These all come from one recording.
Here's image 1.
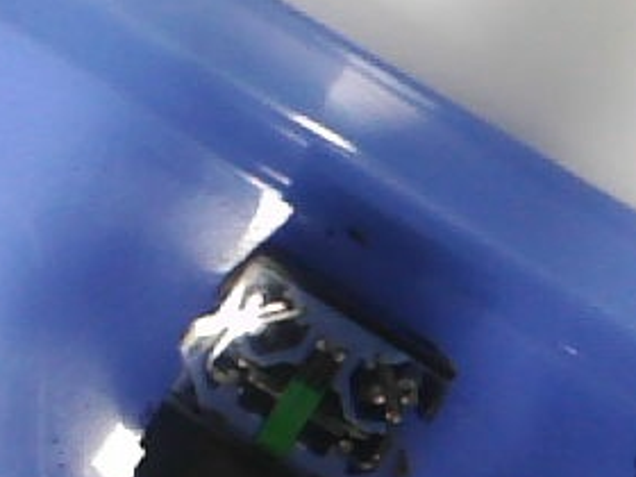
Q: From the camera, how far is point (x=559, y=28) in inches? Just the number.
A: 7.4
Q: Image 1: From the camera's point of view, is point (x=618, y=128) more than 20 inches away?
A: no
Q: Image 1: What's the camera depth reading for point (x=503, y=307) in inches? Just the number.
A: 7.0
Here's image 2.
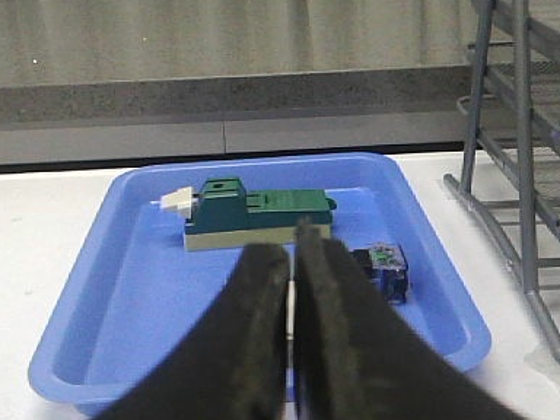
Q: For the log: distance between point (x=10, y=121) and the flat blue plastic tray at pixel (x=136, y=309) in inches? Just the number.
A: 13.4
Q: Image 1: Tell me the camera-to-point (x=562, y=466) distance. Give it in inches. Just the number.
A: 7.3
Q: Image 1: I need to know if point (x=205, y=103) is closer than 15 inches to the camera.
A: yes
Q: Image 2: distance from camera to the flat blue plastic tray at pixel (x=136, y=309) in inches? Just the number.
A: 20.3
